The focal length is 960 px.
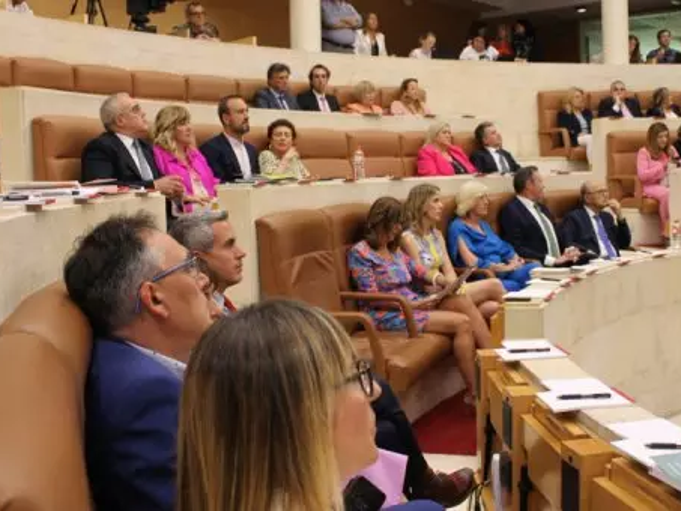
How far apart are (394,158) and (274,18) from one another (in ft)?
19.0

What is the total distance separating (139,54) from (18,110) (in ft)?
11.0

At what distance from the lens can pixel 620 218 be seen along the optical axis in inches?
218

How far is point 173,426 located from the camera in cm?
120

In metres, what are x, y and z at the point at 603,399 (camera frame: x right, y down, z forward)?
(0.46, 0.25, 1.67)

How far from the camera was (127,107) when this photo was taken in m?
3.49

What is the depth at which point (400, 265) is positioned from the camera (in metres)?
3.91

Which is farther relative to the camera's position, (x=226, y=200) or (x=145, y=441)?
(x=226, y=200)

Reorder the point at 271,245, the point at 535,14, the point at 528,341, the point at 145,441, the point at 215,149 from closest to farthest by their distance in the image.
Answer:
the point at 145,441 → the point at 528,341 → the point at 271,245 → the point at 215,149 → the point at 535,14

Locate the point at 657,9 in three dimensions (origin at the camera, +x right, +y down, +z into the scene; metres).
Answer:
(4.68, -3.63, 14.01)

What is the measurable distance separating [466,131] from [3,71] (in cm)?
318

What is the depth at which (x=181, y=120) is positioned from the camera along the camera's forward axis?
3.80 metres

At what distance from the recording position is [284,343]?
0.95 m

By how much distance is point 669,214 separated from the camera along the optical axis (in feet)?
20.4

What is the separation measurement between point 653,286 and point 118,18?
7.13 m

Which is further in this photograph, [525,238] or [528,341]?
[525,238]

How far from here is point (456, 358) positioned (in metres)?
3.74

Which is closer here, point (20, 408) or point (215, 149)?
point (20, 408)

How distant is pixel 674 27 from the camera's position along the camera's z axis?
575 inches

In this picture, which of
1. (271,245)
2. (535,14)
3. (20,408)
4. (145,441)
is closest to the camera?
(20,408)

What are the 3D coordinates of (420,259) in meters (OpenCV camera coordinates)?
(0.34, 0.02, 4.11)

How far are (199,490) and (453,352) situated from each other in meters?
2.86

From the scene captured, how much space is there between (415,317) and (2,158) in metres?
1.62
